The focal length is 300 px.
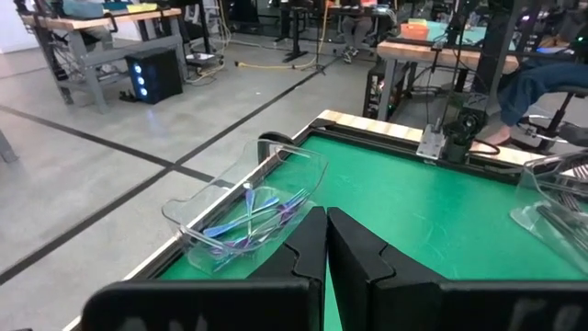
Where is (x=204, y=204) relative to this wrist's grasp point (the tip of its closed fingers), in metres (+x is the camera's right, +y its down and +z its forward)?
(-0.169, 0.043, 0.401)

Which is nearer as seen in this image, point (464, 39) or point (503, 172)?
point (503, 172)

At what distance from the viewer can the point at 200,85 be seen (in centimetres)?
354.3

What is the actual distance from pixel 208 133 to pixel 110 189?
2.959ft

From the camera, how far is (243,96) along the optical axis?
3288mm

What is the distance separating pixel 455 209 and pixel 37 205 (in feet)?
7.341

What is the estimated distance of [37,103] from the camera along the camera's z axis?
3.036 m

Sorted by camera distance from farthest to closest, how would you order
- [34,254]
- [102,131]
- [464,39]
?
1. [102,131]
2. [464,39]
3. [34,254]

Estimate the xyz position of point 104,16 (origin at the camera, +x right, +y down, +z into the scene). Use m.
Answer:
(-1.728, -1.363, 2.634)

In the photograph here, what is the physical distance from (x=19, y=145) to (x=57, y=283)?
1662 mm

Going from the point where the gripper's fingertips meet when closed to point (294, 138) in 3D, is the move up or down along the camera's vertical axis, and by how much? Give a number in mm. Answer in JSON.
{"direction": "up", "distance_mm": 97}

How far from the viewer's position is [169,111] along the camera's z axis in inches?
115.59

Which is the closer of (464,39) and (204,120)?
(464,39)

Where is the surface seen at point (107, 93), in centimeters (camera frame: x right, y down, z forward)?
(-210.6, -83.5, 328.1)

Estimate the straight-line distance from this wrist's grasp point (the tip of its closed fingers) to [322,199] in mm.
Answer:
496

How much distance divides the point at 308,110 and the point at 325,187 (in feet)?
7.968

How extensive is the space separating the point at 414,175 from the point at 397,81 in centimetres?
202.9

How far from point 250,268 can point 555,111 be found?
292.2cm

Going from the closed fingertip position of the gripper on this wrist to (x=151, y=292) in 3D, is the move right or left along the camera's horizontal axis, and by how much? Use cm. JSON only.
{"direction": "left", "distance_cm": 2.7}

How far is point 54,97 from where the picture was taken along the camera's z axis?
3.153m

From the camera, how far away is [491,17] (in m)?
0.550

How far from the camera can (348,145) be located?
0.781 metres

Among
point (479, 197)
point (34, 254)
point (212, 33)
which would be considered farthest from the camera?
point (212, 33)

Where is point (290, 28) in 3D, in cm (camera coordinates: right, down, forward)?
(-11.0, -243.7, 514.9)

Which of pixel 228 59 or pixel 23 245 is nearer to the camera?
pixel 23 245

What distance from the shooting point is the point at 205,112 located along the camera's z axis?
2928 millimetres

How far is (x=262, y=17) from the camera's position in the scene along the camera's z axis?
5358 millimetres
